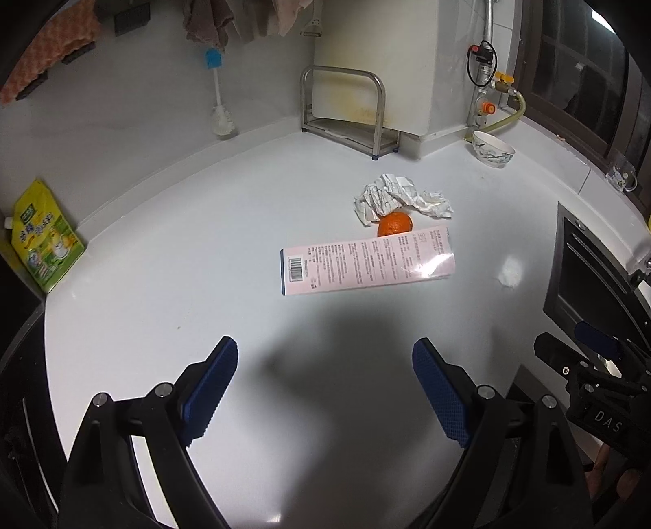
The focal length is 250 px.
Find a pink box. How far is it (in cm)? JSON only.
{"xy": [366, 262], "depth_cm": 25.8}
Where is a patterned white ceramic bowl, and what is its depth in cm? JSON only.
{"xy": [492, 150], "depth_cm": 42.1}
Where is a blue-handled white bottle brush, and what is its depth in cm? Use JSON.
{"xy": [219, 109], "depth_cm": 35.9}
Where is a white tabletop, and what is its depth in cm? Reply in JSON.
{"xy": [171, 260], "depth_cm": 27.6}
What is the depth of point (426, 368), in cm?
9.5
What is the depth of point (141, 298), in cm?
23.9
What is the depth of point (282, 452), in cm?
15.7
